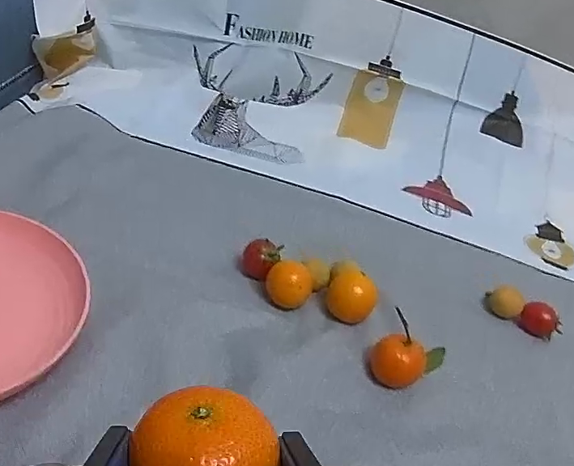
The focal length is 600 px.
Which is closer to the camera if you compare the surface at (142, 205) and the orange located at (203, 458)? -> The orange located at (203, 458) is closest.
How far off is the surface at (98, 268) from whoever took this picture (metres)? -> The depth is 0.442 m.
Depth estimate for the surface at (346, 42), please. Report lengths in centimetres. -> It's roughly 68.7 cm from the lens.
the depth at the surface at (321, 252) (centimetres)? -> Approximately 52.3 cm.
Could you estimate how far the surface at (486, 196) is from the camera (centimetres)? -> Roughly 66.6 cm from the viewpoint.
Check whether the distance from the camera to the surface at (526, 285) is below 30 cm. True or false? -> false
